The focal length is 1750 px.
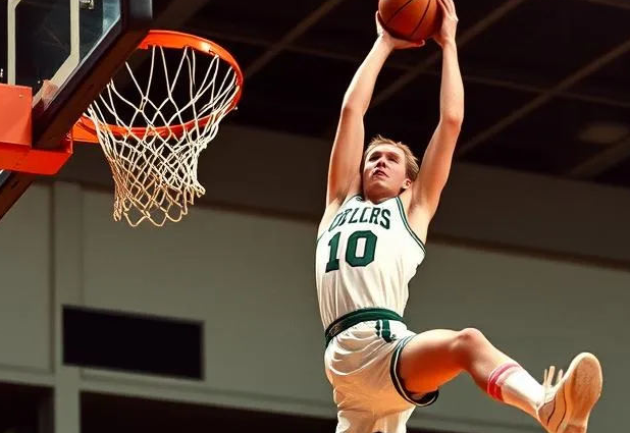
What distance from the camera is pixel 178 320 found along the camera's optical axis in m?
22.7

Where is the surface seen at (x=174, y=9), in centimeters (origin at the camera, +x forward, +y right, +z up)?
(2020, -161, 237)

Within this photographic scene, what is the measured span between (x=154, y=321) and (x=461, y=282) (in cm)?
459

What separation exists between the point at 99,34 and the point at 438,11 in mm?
1792

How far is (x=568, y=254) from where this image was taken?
83.2ft

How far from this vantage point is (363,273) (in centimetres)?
869

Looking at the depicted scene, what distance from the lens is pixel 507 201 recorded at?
25139 millimetres

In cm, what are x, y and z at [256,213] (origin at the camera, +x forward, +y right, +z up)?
(2381, -80, 4)

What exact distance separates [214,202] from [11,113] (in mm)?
14072

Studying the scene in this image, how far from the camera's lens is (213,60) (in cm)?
1189

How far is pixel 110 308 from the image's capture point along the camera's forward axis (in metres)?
22.3

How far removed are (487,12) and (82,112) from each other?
1229cm

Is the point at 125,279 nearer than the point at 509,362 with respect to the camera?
No

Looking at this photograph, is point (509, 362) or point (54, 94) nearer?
point (509, 362)

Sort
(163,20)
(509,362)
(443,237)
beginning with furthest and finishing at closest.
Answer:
(443,237), (163,20), (509,362)

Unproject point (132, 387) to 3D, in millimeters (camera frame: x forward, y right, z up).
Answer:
(22072, -2306, -2159)

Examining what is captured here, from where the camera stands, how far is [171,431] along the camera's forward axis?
78.2 feet

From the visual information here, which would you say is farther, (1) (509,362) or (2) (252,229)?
(2) (252,229)

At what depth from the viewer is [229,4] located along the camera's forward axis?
2078 centimetres

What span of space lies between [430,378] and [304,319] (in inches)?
606

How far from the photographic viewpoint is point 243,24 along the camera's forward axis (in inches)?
835

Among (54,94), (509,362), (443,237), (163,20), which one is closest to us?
(509,362)

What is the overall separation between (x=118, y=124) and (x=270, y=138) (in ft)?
42.9
